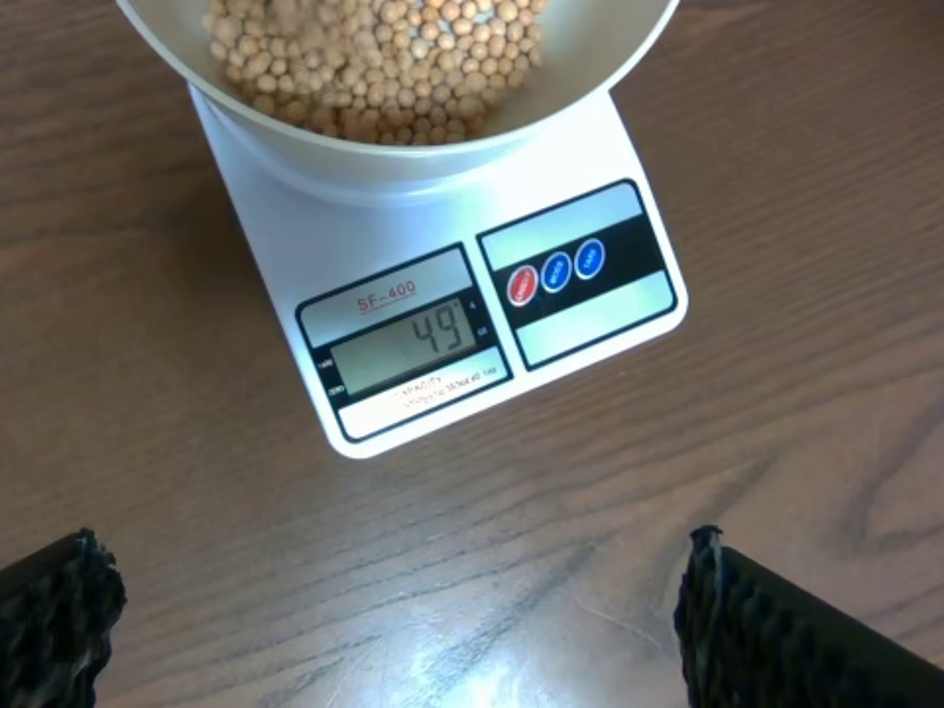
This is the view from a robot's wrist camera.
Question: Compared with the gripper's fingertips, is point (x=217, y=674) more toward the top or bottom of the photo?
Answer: bottom

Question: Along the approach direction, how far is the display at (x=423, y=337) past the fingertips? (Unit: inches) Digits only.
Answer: 5.9

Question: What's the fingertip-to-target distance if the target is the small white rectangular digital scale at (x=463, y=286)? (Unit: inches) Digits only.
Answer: 6.4

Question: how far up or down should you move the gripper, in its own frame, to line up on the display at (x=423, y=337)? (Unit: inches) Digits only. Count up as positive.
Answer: -1.1

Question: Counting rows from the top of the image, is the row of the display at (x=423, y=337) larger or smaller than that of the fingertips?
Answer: smaller

